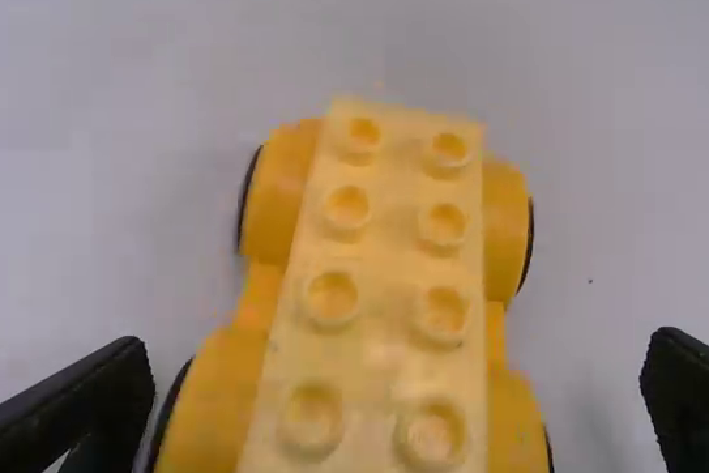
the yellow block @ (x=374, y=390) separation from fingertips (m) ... 0.024
